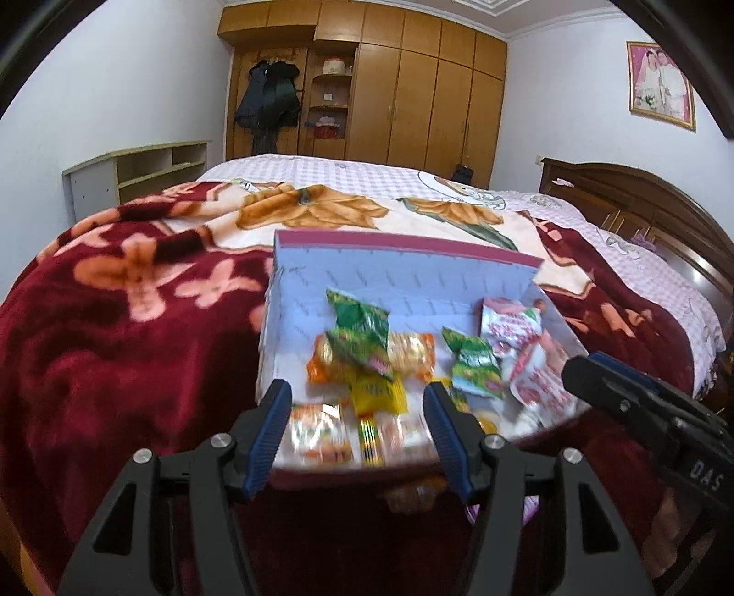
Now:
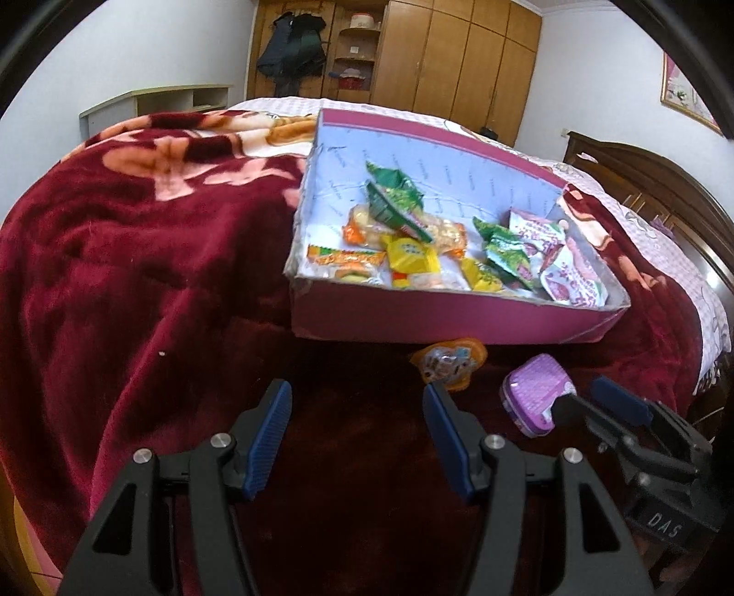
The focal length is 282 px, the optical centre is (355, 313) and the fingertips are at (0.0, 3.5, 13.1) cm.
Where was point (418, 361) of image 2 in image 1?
[385, 497]
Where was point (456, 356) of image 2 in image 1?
[418, 494]
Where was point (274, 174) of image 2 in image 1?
[241, 288]
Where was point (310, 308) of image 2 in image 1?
[279, 483]
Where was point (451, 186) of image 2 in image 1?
[421, 288]
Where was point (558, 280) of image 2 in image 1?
[529, 386]
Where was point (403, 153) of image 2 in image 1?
[367, 266]
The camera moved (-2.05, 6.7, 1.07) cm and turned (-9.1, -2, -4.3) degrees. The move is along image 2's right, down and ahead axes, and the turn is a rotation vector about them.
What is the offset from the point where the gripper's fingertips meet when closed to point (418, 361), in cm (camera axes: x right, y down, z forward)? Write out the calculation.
Match in image 1: (385, 497)
Lens distortion: too large to triangulate
Depth ~ 15.8 cm
Right of the camera ~ 3.7 cm
Down from the camera ~ 2.8 cm
From the fingertips = (right, down, depth) - fingertips = (3.7, 2.8, 15.8) - (0.0, 3.5, 13.1) = (3.7, -0.7, 2.7) cm
Between the fingers? no
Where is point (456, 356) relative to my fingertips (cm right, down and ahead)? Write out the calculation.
Match in image 1: (418, 494)
Lens distortion: too large to triangulate
Depth ~ 15.2 cm
Right of the camera ~ 5.8 cm
Down from the camera ~ 2.5 cm
From the fingertips = (right, down, depth) - fingertips = (5.8, 2.5, 15.2) - (0.0, 3.5, 13.1) = (5.8, -1.0, 2.1) cm
Between the fingers? no
